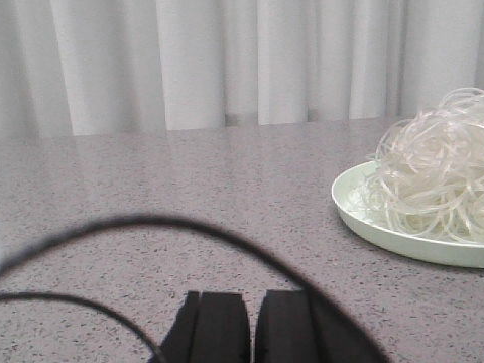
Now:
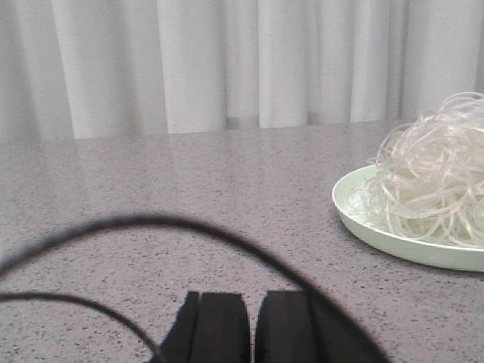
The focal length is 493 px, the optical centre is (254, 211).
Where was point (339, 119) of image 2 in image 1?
[338, 116]
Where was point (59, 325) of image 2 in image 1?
[58, 321]
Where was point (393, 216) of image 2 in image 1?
[392, 212]
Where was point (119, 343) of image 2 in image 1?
[117, 339]
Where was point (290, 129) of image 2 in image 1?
[290, 126]
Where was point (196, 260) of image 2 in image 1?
[194, 257]
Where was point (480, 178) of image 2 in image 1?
[479, 174]
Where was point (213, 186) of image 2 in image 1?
[212, 182]
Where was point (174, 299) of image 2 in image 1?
[173, 296]
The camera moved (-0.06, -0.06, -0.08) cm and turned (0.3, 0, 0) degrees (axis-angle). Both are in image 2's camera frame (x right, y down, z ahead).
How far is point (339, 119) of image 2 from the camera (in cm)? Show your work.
Match in image 1: (338, 116)
Lens distortion: small
Corrected for the turn = (338, 116) rotated by (-0.3, 0, 0) degrees = (338, 119)
Parallax in x = 338 - 339 = -1 px, too small to triangulate
Estimated depth: about 73.0 cm
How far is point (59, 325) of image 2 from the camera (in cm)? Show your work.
Match in image 1: (58, 321)
Lens distortion: small
Corrected for the turn = (58, 321) rotated by (-0.3, 0, 0) degrees = (58, 324)
Parallax in x = 58 - 59 = -1 px, too small to triangulate
Estimated depth: about 27.9 cm
